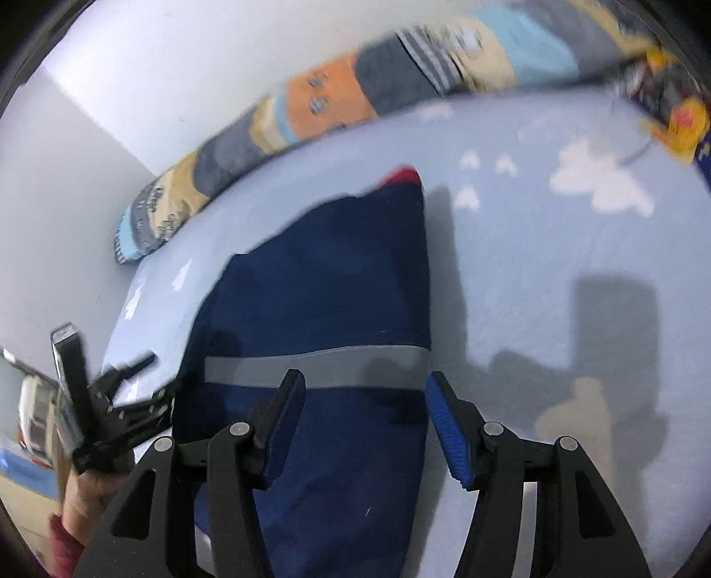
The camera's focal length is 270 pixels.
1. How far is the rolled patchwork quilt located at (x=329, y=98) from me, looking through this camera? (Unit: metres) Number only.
0.399
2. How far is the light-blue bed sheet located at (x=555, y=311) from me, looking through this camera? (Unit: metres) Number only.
0.160
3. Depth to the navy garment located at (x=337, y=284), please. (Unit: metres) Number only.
0.189
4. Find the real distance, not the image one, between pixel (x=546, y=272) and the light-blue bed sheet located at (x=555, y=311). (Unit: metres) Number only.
0.034
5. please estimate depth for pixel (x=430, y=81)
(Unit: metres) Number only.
0.333
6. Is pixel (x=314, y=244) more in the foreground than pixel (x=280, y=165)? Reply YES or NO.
YES
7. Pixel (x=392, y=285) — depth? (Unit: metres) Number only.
0.171
